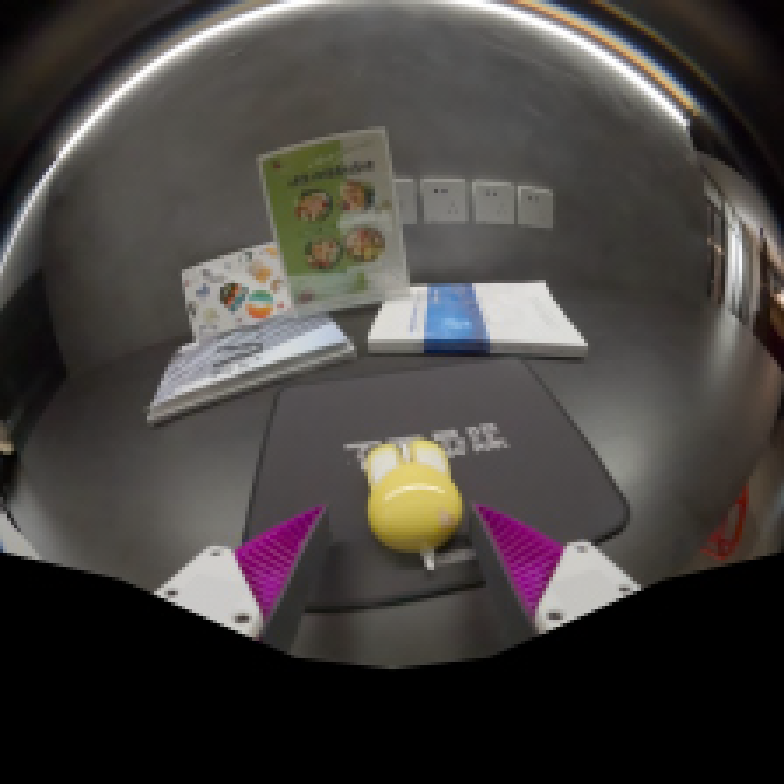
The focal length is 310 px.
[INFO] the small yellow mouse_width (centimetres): 5.4
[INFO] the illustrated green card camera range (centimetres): 41.7
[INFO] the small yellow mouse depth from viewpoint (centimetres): 16.6
